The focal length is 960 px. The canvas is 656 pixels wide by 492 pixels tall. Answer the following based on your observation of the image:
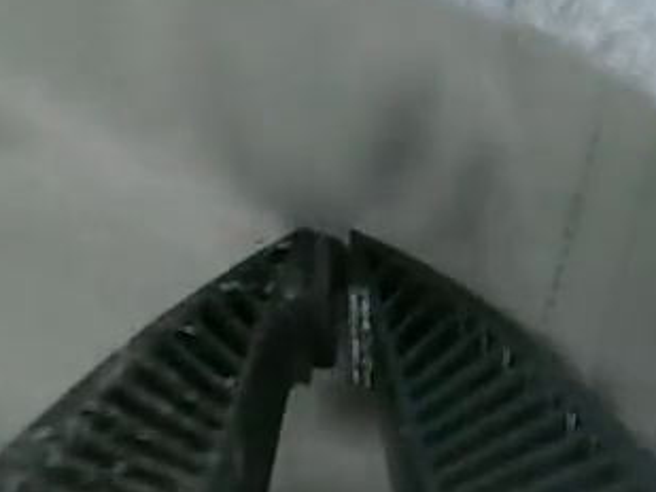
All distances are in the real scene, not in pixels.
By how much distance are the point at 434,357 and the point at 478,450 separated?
16 mm

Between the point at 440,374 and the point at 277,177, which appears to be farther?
the point at 277,177

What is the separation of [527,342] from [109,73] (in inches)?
2.46

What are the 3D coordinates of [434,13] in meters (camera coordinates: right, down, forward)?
(0.013, -0.030, 0.120)

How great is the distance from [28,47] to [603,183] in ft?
0.25

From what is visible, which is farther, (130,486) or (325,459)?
(325,459)

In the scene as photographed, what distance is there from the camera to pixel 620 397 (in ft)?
0.46

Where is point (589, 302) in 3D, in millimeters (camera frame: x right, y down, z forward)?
(36, 8, 134)

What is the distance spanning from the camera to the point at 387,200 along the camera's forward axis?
0.13 m

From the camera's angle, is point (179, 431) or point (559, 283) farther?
point (559, 283)

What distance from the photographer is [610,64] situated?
12.4cm

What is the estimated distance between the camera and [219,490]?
97mm

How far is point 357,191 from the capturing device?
0.13m

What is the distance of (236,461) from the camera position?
0.335 ft

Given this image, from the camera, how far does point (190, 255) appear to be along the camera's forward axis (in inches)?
5.24

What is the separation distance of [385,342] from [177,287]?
35 millimetres

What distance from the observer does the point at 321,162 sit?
12.7cm

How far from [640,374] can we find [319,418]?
0.05m

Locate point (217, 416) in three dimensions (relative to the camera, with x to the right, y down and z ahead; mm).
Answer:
(-11, 17, 103)

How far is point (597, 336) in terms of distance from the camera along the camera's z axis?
0.447 ft

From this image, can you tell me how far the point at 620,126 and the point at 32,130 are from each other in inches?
3.06
